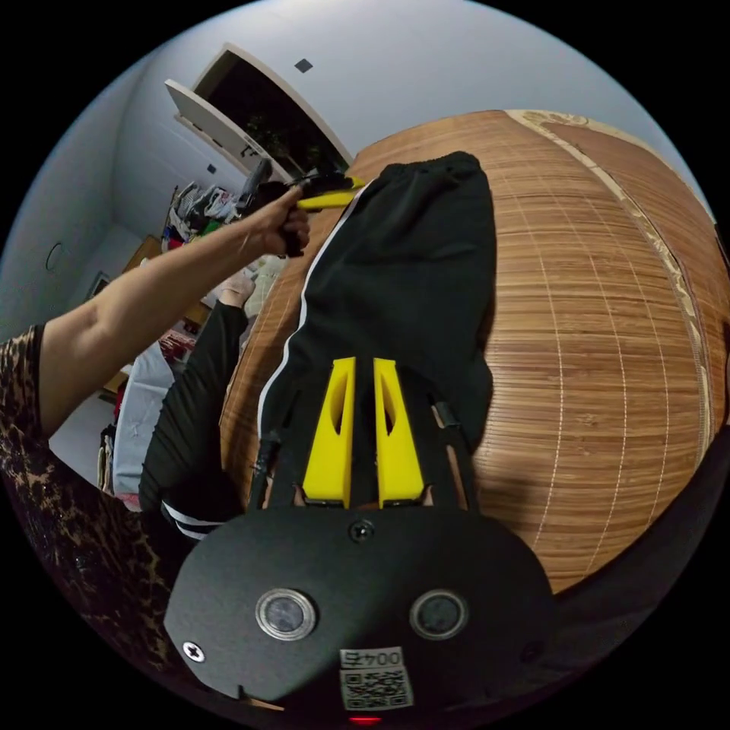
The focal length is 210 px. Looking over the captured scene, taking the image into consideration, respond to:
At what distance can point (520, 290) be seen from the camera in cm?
20.0

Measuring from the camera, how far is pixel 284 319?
429mm

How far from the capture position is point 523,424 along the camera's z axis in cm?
16.0

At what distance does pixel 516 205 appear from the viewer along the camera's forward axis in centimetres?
23.1

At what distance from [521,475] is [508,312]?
0.555ft

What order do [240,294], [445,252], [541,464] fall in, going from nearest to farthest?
1. [541,464]
2. [445,252]
3. [240,294]

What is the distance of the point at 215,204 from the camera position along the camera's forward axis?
1.535 meters

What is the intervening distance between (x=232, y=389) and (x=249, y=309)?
0.373 metres

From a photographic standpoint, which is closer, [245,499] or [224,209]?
[245,499]

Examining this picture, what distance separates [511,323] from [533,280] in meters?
0.069

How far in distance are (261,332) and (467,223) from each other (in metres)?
0.474

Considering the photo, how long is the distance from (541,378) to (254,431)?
436mm

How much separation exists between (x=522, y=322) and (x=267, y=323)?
1.631 ft

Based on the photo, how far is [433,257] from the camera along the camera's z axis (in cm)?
25.6

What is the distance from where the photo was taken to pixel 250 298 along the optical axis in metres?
0.720

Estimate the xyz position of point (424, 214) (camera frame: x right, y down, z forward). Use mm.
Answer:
(92, -256, 285)

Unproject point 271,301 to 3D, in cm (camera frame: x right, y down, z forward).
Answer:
(-25.0, -18.1, 50.4)

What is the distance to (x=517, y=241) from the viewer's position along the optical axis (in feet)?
0.713

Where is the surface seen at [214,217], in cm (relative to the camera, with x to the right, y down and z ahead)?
(-169.6, -169.2, 162.0)

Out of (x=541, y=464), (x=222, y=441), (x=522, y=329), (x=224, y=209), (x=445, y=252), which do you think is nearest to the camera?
(x=541, y=464)

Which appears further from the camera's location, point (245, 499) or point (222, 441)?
point (222, 441)

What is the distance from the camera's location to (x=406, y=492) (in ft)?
0.201

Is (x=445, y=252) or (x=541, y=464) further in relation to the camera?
(x=445, y=252)
